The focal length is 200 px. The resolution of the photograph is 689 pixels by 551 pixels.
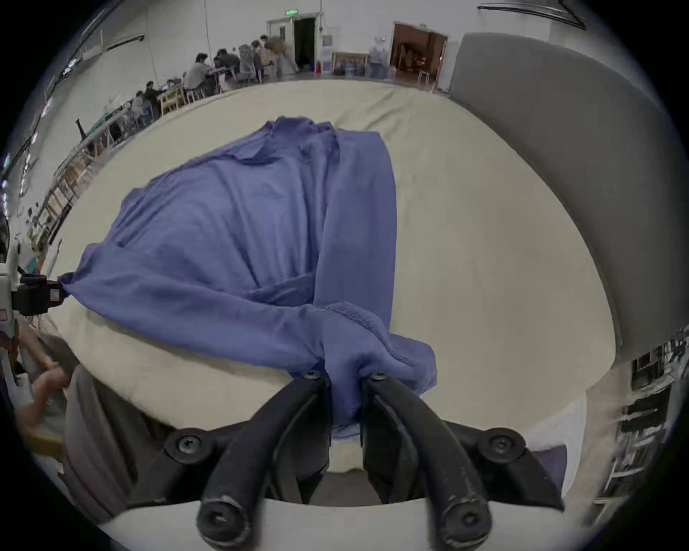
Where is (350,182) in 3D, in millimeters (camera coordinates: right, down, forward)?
(7, -120, 245)

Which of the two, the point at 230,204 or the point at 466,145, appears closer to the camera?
the point at 230,204

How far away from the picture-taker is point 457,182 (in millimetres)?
280

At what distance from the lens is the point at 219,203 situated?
0.747ft

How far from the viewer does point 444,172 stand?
29.1 cm

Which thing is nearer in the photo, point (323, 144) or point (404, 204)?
point (404, 204)

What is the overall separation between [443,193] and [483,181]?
0.13 metres

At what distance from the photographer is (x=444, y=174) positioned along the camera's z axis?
0.29 metres

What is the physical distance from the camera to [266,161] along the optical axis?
27.4 centimetres

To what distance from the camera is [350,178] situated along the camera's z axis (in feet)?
0.81

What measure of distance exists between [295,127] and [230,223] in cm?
21.8

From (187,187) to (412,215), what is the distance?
1.135ft

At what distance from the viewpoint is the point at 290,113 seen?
0.41 metres

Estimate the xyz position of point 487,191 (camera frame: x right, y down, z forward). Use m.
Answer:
(0.251, -0.148, 0.279)

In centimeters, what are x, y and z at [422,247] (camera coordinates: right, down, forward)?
(8.7, -3.1, 21.4)

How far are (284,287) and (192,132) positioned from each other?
2.097ft

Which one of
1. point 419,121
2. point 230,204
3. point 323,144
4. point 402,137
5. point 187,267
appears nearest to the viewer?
point 187,267

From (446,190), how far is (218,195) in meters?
0.33

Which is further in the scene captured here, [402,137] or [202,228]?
[402,137]

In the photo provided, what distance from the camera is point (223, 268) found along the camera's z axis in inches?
8.48

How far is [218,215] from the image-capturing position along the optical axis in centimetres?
21.9

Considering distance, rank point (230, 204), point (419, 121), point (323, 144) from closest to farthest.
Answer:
point (230, 204) → point (323, 144) → point (419, 121)

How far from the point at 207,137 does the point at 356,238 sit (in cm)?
49.4
